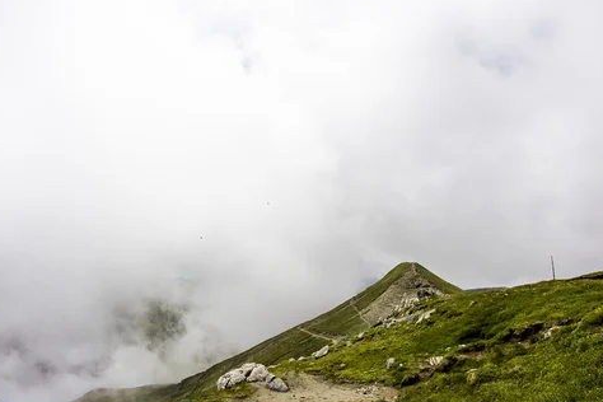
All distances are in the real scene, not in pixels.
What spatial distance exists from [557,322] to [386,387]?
1975 cm

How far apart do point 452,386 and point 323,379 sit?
3437cm

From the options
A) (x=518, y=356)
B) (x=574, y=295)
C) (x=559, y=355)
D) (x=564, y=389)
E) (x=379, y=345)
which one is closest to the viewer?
(x=564, y=389)

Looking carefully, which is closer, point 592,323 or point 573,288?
point 592,323

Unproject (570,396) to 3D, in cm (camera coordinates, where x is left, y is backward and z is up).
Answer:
(-1362, -2180, -993)

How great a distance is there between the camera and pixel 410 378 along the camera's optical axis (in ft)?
152

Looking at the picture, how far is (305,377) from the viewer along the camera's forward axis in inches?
2679

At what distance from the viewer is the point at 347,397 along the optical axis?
49.3 meters

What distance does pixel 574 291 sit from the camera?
5847 cm

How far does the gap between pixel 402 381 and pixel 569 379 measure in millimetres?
25425

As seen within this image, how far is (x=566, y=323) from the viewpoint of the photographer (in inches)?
1658

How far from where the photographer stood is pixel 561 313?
155ft

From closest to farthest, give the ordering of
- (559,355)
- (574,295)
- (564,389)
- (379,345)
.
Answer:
(564,389) < (559,355) < (574,295) < (379,345)

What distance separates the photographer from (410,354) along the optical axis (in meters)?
62.8

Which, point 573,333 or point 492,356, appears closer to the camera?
point 573,333

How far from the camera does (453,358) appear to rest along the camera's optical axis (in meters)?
43.8

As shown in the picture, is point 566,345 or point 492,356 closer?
point 566,345

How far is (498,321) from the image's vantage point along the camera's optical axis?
60150mm

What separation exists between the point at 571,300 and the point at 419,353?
20.7 meters

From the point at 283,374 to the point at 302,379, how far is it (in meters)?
7.04

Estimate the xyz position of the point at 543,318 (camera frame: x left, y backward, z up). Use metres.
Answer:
(-27.16, -48.56, -13.29)

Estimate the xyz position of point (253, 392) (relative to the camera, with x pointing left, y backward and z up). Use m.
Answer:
(6.83, -59.14, -27.24)

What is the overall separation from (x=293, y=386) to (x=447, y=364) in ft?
90.7
